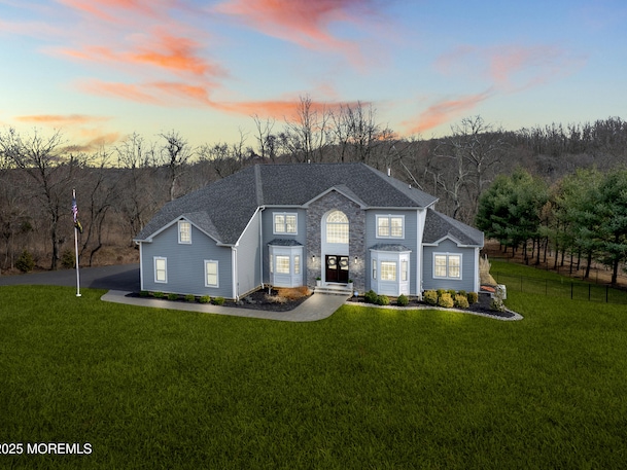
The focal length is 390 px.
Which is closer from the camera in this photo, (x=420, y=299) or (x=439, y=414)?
(x=439, y=414)

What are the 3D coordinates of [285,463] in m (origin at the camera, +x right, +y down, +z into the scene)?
(-0.64, 5.23, 8.95)

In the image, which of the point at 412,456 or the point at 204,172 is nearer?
the point at 412,456

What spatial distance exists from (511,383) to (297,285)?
15108mm

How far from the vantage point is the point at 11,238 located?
3734 cm

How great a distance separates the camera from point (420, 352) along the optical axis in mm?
15373

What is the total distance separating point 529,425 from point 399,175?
6002cm

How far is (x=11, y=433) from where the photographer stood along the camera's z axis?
10.1 metres

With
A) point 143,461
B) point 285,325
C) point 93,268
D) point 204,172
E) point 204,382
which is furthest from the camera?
point 204,172

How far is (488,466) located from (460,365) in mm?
5528

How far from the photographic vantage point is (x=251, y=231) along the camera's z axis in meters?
25.3

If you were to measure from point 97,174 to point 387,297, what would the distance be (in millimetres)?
43316

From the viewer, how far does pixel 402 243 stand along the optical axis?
24.0 m

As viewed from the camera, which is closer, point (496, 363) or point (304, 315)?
point (496, 363)

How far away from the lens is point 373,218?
2436 cm

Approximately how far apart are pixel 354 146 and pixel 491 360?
41861mm

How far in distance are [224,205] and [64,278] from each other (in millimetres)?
15135

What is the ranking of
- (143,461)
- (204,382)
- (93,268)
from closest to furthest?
(143,461) < (204,382) < (93,268)

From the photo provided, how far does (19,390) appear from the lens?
1232cm

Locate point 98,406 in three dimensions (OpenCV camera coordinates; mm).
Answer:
(-6260, 5001, 11360)

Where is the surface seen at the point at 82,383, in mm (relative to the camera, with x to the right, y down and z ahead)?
(-7567, 4863, 12811)

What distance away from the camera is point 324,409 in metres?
11.2

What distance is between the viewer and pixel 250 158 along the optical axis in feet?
195
